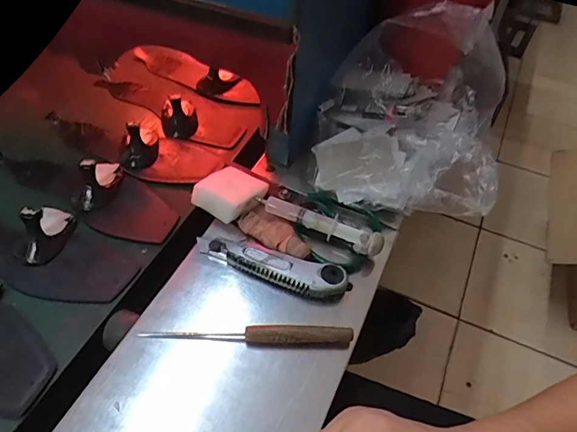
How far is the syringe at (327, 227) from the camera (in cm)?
50.7
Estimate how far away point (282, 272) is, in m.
0.465
